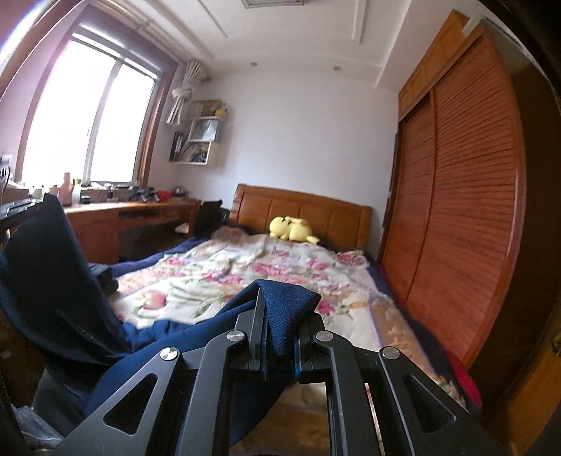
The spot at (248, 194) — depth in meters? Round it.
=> 2.2 m
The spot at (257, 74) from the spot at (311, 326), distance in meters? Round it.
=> 2.9 m
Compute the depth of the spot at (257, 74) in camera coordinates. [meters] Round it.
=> 2.1 m
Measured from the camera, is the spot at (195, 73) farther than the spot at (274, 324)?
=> yes
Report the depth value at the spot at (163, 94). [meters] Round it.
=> 1.8 m
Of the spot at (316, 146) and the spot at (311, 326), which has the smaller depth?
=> the spot at (311, 326)
